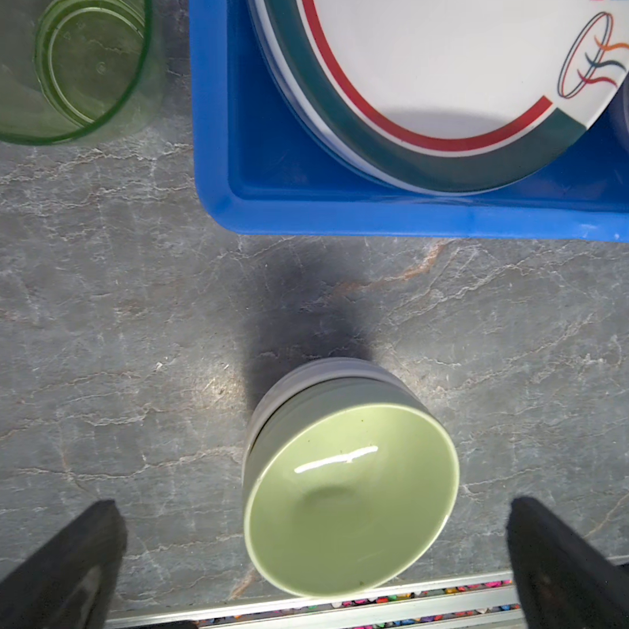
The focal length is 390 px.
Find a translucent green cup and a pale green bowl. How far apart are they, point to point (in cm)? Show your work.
Translucent green cup: at (29, 45), depth ~ 19.9 cm
Pale green bowl: at (352, 463), depth ~ 25.3 cm
Difference in the image plane ~ 28.0 cm
Depth difference = 25.3 - 19.9 = 5.4 cm
Total distance = sqrt(difference in the image plane**2 + depth difference**2) = sqrt(28.0**2 + 5.4**2) = 28.5 cm
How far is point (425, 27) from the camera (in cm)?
18.9
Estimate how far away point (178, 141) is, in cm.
22.2
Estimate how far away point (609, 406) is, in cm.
32.8
